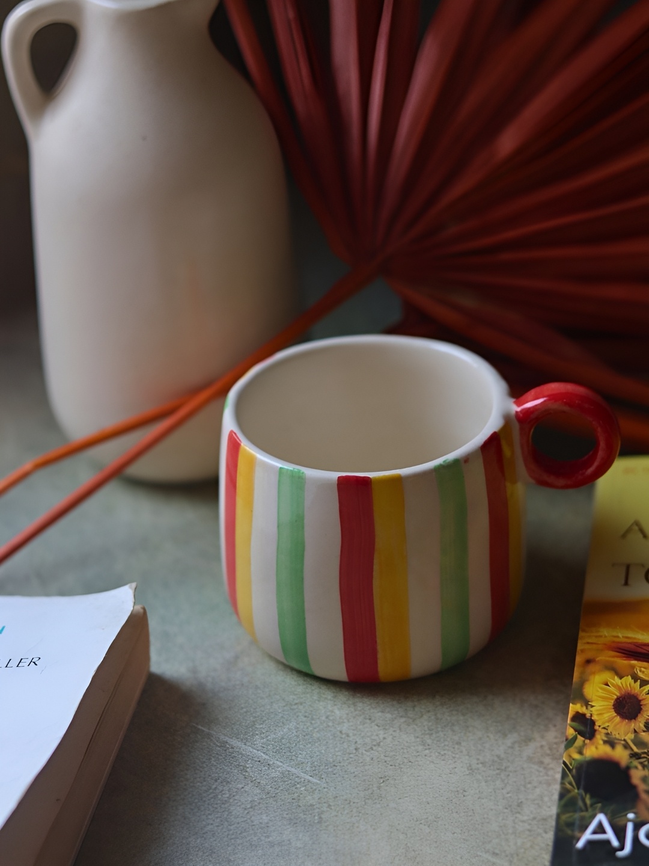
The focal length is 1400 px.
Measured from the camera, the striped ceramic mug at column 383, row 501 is 37.9 cm away.
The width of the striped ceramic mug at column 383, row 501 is 10.1 cm.
